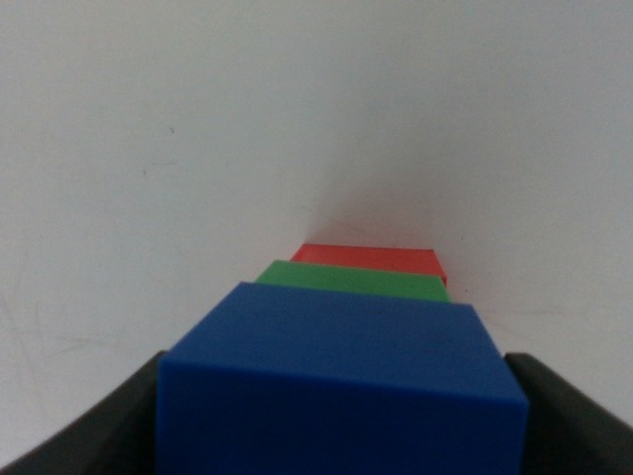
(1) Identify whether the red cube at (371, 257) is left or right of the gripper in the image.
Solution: right
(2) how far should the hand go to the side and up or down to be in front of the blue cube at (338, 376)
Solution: left 0.2 cm, then up 2.2 cm
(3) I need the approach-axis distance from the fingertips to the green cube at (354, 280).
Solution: 5.8 cm
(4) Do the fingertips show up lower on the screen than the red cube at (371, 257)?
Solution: yes
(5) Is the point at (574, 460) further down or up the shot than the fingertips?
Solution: down
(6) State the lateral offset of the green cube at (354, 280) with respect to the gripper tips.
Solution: right 0.7 cm
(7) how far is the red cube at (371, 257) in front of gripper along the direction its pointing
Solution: 9.3 cm
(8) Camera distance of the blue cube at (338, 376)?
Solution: 8.6 cm
